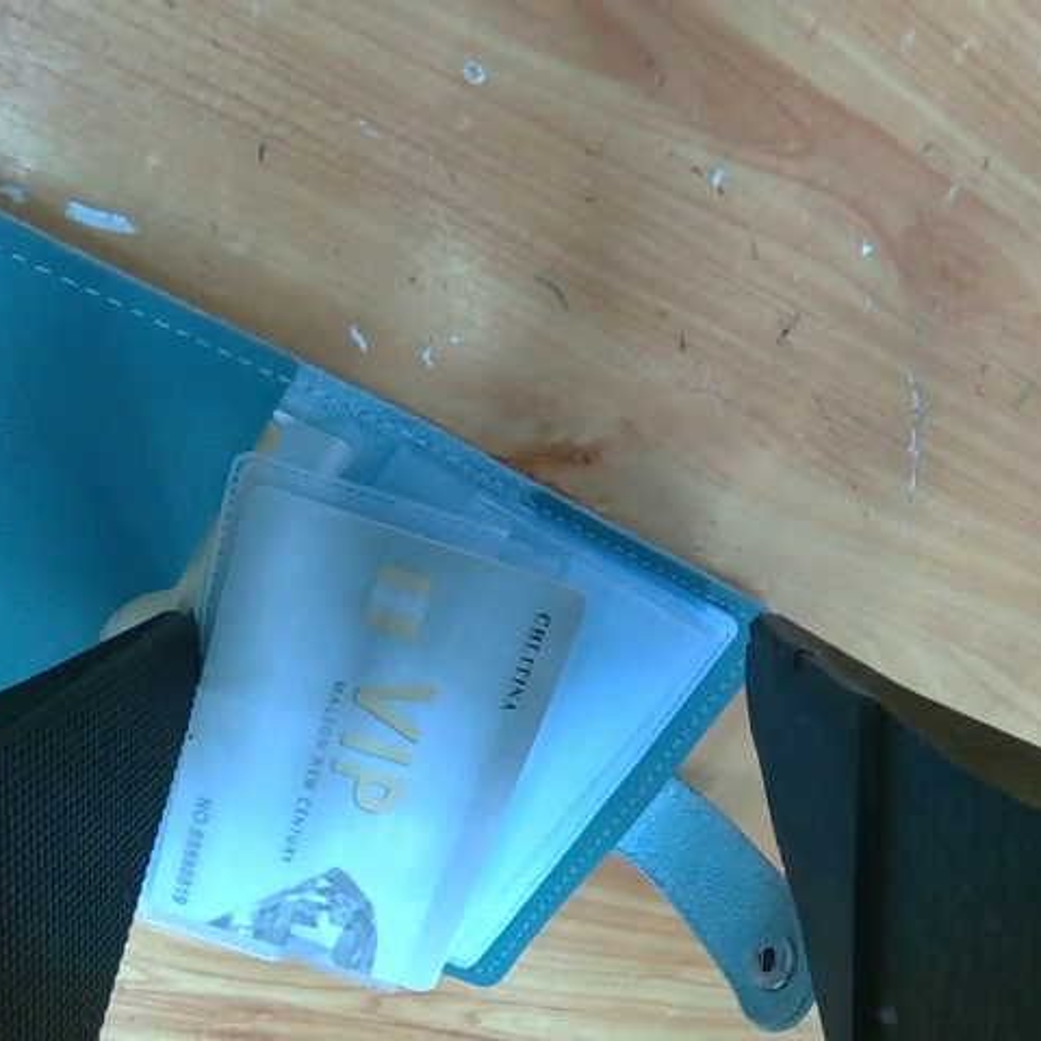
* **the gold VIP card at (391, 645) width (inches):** 2
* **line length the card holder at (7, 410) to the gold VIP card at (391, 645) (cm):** 6
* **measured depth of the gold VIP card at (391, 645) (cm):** 15
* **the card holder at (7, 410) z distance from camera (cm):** 13
